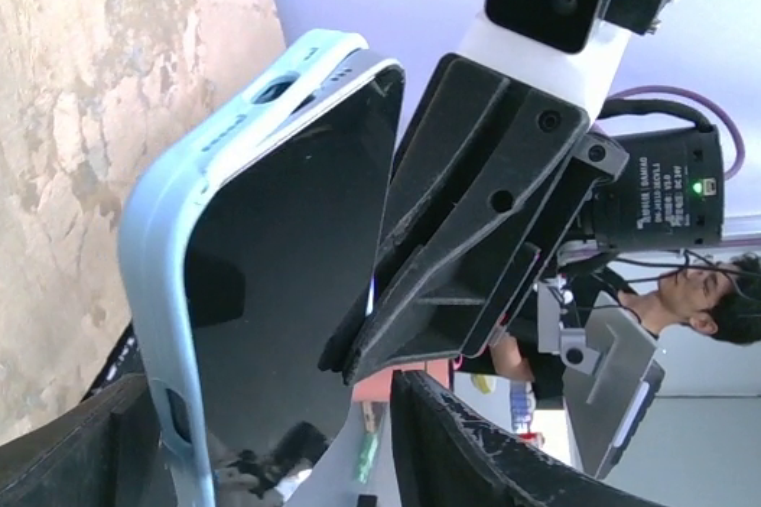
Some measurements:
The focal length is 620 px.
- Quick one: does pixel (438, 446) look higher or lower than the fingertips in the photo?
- Lower.
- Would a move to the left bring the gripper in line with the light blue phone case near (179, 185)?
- Yes.
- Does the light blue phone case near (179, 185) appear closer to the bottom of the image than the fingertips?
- No.
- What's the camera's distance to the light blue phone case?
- Around 8.6 cm.
